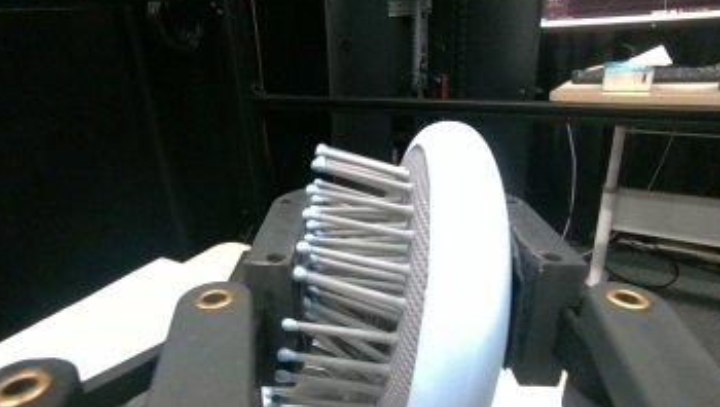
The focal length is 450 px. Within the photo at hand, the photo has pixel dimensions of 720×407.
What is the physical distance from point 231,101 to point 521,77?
916mm

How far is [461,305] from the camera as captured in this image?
0.07 metres

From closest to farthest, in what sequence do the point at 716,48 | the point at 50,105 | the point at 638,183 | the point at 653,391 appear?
the point at 653,391 → the point at 50,105 → the point at 716,48 → the point at 638,183

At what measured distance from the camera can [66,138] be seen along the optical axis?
108.7 centimetres

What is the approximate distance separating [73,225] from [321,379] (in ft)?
4.19

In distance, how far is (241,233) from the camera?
1640mm

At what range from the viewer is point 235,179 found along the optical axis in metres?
1.54

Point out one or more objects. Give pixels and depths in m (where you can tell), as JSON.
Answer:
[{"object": "brush", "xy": [445, 309], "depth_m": 0.072}, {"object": "keyboard", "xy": [675, 70]}]

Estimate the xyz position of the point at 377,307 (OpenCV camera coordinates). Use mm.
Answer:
(3, 19, 83)

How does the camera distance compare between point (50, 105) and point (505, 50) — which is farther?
point (505, 50)

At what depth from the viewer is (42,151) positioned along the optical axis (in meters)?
1.04

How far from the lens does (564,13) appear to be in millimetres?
1302

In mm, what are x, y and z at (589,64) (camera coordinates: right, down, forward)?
(815, -493, 1596)

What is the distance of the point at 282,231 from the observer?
9.1 centimetres

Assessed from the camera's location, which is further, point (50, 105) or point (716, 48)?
point (716, 48)

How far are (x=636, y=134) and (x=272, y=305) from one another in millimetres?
1707

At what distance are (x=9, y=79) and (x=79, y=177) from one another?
0.27 metres

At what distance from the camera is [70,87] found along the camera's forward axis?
1072 mm
